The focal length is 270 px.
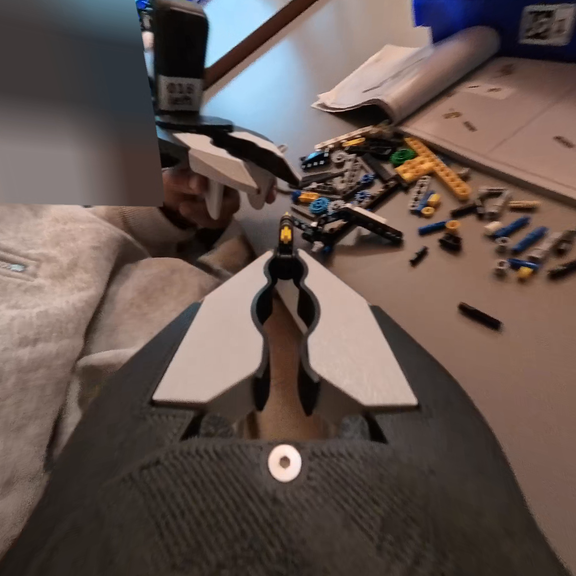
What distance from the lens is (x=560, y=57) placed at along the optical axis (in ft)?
0.773

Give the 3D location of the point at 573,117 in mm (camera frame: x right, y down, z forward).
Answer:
(219, -131, 204)

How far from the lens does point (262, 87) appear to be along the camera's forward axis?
0.517m

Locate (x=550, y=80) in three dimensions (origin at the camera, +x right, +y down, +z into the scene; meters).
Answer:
(0.228, -0.181, 0.229)

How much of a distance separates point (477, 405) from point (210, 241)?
1.032 feet

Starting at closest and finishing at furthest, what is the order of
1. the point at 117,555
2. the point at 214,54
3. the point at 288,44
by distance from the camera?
the point at 117,555 → the point at 288,44 → the point at 214,54

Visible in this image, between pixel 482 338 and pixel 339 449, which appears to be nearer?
pixel 339 449

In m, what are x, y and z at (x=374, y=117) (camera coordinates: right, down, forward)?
(0.104, -0.207, 0.320)

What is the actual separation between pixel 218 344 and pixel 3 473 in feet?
0.451

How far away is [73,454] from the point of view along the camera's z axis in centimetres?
5.6

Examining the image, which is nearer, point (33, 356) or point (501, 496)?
point (501, 496)

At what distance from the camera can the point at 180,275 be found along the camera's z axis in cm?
25.7

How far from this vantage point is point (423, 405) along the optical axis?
0.065 m

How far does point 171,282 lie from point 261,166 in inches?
5.12

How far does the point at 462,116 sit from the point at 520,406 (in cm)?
25.1

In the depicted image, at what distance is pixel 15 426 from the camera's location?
0.135 m

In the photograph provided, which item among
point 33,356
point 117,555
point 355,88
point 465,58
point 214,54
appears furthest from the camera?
point 214,54

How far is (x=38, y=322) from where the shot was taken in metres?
0.159

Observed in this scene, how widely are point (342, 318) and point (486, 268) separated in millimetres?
154

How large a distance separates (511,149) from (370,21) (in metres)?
0.430

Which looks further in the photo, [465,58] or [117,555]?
[465,58]

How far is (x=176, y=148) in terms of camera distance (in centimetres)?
19.9

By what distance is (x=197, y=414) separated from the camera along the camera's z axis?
0.208ft
